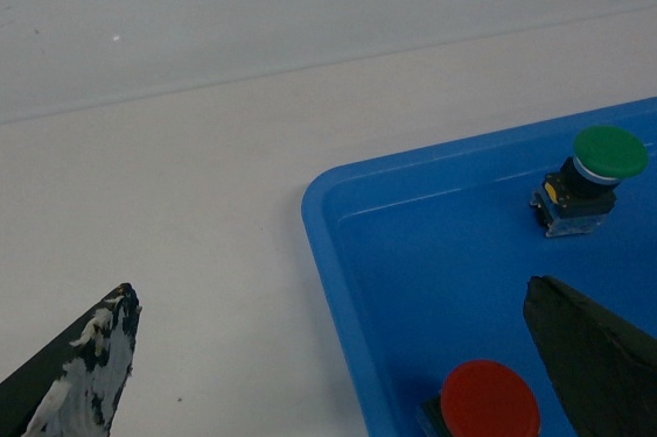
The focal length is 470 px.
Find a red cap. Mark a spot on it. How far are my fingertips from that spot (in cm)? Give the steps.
Where the fingertips would meet: pixel (336, 301), depth ≈ 10.0 cm
Red cap: pixel (490, 409), depth ≈ 18.7 cm
Ahead = object depth - fingertip depth = 18.7 - 10.0 = 8.7 cm
Right of the fingertips ≈ 6.8 cm
Down from the fingertips ≈ 6.3 cm
Straight-line distance = √(ahead² + right² + down²) = √(8.7² + 6.8² + 6.3²) = 12.7 cm
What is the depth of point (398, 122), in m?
0.397
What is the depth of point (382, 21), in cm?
45.8
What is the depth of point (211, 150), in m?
0.386
